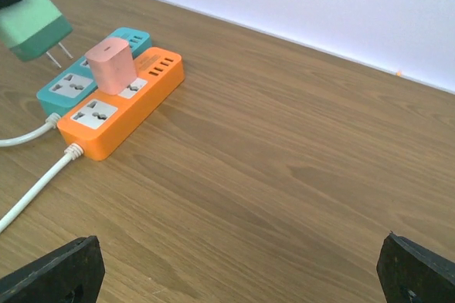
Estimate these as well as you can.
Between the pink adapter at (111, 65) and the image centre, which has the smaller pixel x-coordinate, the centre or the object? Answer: the object
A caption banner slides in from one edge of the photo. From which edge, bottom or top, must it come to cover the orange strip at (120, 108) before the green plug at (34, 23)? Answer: bottom
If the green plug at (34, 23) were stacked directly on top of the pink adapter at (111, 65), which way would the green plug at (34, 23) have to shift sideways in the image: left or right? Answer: right
